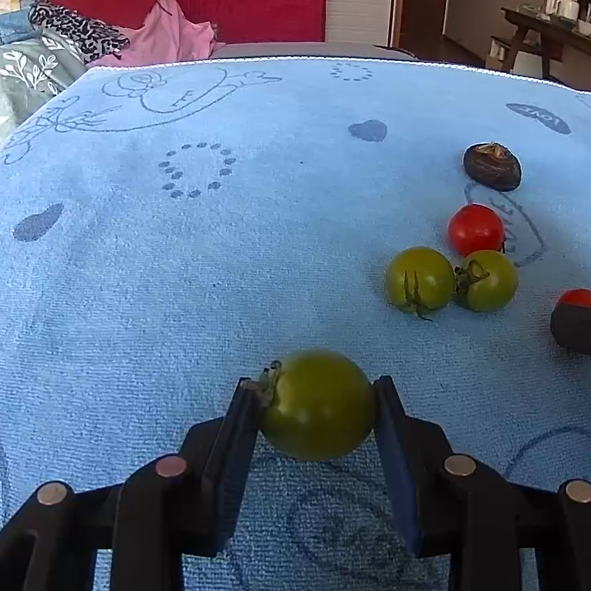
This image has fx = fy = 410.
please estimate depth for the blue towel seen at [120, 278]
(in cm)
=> 17.7 centimeters
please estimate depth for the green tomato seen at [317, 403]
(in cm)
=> 10.1 centimeters
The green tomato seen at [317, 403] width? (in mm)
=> 30 millimeters
